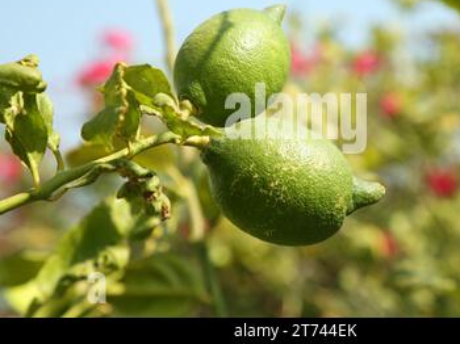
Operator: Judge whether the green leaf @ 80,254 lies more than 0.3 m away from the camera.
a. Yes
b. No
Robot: a.
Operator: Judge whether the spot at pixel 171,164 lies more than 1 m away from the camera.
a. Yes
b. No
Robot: b.
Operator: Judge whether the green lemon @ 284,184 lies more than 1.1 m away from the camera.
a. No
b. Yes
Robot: a.
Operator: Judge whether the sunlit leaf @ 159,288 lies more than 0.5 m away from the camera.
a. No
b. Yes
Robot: b.
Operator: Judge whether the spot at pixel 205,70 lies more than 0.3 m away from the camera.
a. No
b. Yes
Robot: b.
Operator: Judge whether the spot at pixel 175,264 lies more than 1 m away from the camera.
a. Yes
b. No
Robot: b.
